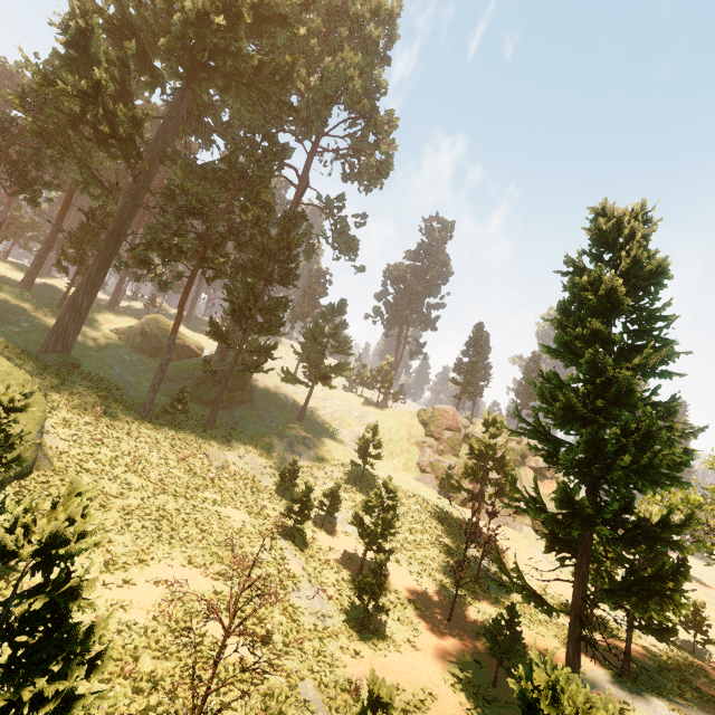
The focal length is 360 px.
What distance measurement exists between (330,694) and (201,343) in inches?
1888

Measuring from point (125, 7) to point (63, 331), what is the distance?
27.2m

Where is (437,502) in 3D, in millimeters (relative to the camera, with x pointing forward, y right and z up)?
(37156, 8302, -15037)

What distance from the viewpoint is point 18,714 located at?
411 centimetres

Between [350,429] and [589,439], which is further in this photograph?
[350,429]

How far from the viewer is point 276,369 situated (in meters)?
75.9

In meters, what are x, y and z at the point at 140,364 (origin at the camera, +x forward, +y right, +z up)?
(40.50, -24.62, -0.82)

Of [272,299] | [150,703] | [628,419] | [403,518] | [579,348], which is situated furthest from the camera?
[272,299]

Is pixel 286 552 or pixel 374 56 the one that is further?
pixel 374 56

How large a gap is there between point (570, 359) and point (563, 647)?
55.0 ft

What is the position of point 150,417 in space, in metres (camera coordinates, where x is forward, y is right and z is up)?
(30.80, -17.85, -5.15)

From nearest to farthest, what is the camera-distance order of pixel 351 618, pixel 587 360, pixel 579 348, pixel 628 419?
pixel 628 419 < pixel 587 360 < pixel 579 348 < pixel 351 618

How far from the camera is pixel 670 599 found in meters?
13.6

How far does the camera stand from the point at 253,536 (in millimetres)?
20125

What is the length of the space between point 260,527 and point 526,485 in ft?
150

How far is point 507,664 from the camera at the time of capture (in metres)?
18.4

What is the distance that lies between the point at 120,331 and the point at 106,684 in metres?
42.9

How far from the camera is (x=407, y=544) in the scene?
2819 centimetres

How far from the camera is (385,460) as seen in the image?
46.3 metres

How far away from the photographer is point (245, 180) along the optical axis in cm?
3772

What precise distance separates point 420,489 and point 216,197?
118 feet

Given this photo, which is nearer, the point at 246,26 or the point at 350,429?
the point at 246,26

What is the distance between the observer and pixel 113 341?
135 ft
